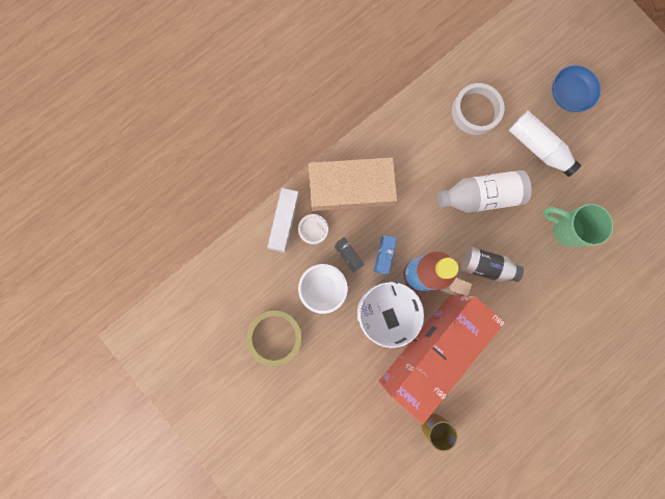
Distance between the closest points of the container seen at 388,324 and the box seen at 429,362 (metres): 0.011
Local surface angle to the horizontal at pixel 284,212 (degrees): 0
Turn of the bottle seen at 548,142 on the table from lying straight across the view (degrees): 43
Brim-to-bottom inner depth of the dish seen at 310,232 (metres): 0.010
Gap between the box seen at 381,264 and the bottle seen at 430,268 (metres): 0.032
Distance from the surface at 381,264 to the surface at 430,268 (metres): 0.120
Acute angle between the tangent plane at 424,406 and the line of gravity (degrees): 90
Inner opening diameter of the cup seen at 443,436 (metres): 0.044
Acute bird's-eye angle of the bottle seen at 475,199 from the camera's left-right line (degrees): 9
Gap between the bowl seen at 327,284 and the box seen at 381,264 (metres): 0.055
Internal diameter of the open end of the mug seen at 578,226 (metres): 0.069
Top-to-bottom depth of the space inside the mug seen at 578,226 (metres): 0.073
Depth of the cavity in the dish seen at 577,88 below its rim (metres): 0.019
